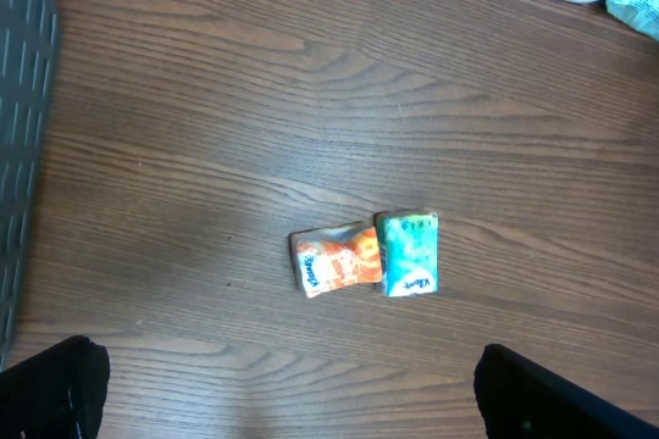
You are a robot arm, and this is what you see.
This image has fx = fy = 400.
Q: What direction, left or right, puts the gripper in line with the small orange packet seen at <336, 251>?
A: right
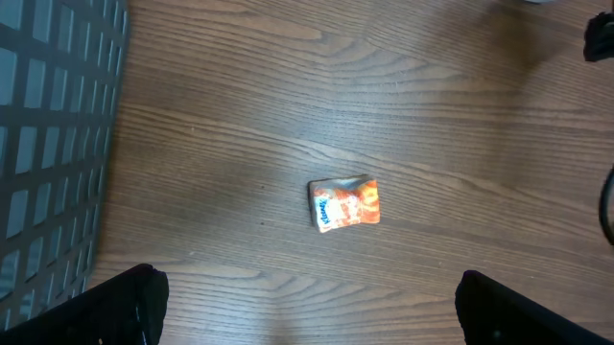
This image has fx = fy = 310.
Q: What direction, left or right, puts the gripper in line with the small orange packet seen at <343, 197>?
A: right
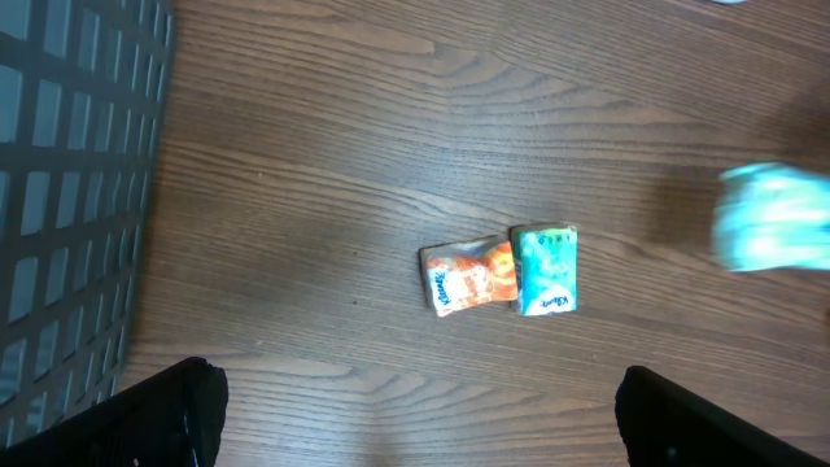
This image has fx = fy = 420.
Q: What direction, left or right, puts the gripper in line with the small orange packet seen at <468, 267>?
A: right
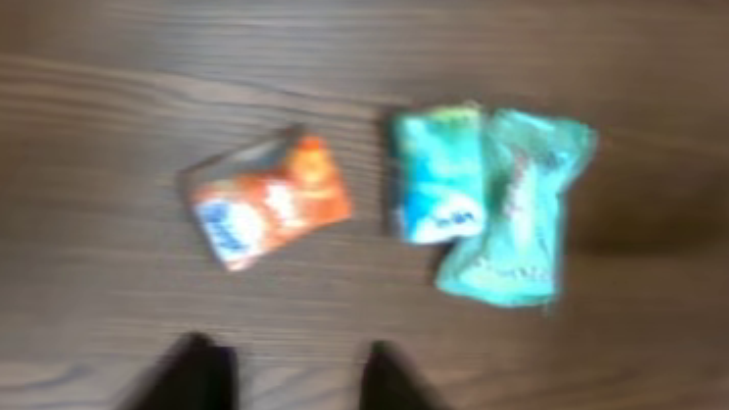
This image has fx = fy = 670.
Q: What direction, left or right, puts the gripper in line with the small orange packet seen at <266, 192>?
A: left
